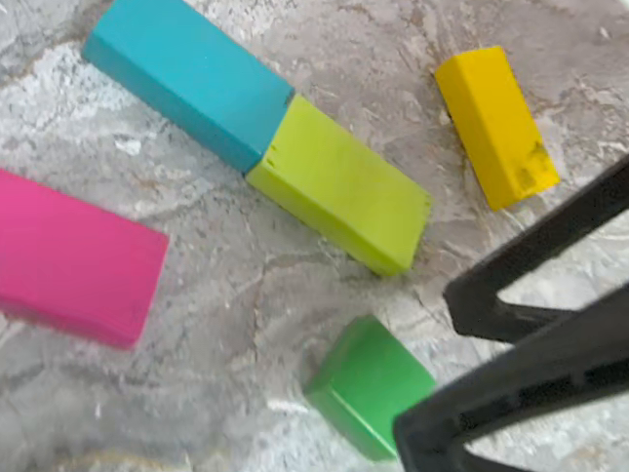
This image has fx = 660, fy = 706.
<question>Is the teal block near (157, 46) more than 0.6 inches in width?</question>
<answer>yes</answer>
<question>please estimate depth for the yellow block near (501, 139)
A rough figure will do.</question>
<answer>~10 inches</answer>
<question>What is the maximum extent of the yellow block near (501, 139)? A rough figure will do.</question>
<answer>~2 inches</answer>
